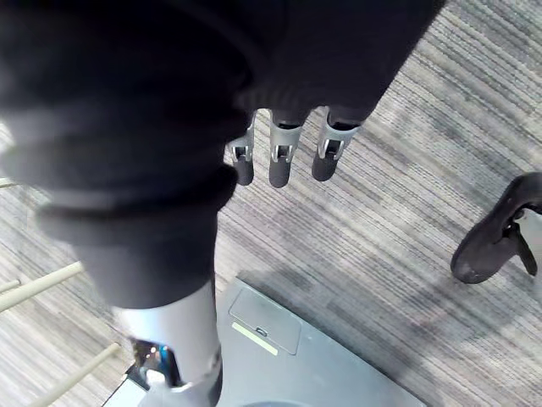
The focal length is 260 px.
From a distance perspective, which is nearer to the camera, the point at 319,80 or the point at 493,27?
the point at 319,80

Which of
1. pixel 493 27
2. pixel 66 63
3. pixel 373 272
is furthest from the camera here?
pixel 373 272

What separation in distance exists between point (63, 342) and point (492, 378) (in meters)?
1.187

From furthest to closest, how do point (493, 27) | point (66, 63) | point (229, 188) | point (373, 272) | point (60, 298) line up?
point (60, 298)
point (373, 272)
point (493, 27)
point (229, 188)
point (66, 63)

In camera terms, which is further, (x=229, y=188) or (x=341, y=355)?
(x=341, y=355)

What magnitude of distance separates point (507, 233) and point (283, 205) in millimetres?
339

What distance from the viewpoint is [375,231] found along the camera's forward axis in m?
0.448

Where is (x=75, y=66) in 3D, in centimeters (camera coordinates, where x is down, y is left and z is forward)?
(-1.9, 2.4, 3.3)

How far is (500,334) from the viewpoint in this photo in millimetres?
449

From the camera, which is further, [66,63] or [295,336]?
[295,336]

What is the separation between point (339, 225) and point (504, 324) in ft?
1.099

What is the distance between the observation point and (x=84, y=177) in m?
0.041

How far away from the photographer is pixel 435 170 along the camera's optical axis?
0.393m

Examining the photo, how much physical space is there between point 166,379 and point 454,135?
1.506 ft

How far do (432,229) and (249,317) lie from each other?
347 millimetres

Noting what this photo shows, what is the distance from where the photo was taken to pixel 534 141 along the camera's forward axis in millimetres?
348

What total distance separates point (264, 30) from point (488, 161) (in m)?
0.467

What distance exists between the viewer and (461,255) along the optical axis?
0.410m

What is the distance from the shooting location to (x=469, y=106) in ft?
1.168

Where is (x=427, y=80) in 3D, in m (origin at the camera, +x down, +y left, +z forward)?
(-0.187, -0.231, 0.359)

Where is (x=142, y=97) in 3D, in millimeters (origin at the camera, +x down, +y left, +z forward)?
(-17, 18, 38)

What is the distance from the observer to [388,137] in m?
0.395

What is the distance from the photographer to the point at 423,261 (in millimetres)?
443
